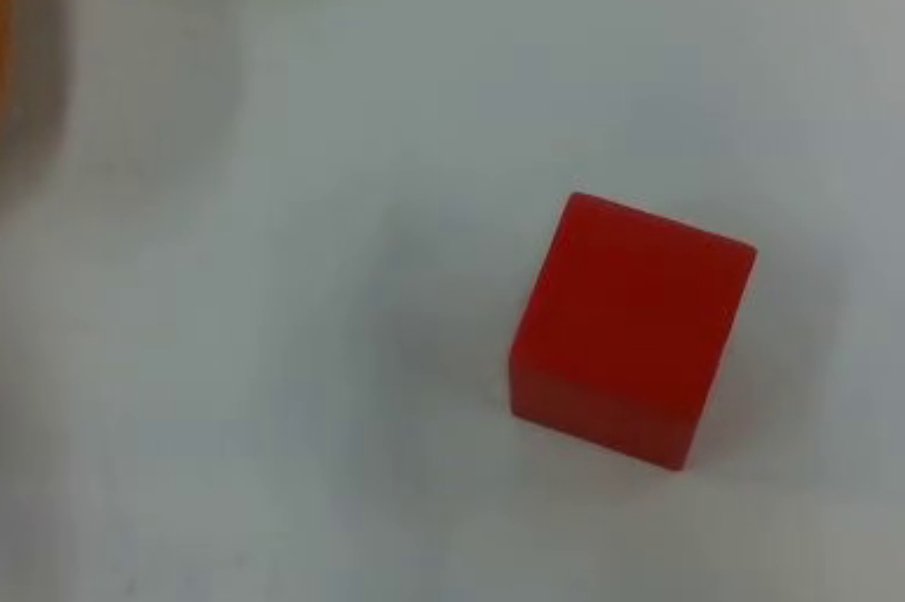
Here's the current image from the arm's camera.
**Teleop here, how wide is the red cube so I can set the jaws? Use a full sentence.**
The span of the red cube from edge to edge is 1.9 inches.

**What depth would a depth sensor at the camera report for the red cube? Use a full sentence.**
The red cube has a depth from the camera of 13.6 inches.

